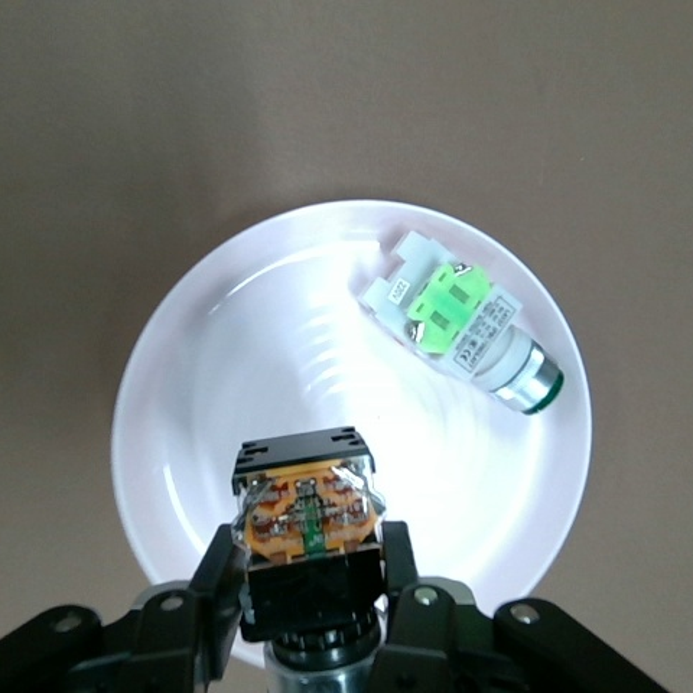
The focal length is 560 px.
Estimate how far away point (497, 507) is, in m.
0.233
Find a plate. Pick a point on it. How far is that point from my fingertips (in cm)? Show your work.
Where the fingertips would meet: pixel (311, 552), depth ≈ 16.4 cm
Plate: pixel (263, 347), depth ≈ 21.0 cm
Forward = object depth − fingertip depth = 21.0 − 16.4 = 4.6 cm
Right of the fingertips ≈ -2.1 cm
Down from the fingertips ≈ -6.0 cm
Total distance = √(forward² + right² + down²) = √(4.6² + (-2.1)² + (-6.0)²) = 7.8 cm
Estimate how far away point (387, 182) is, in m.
0.219
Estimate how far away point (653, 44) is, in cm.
23.4
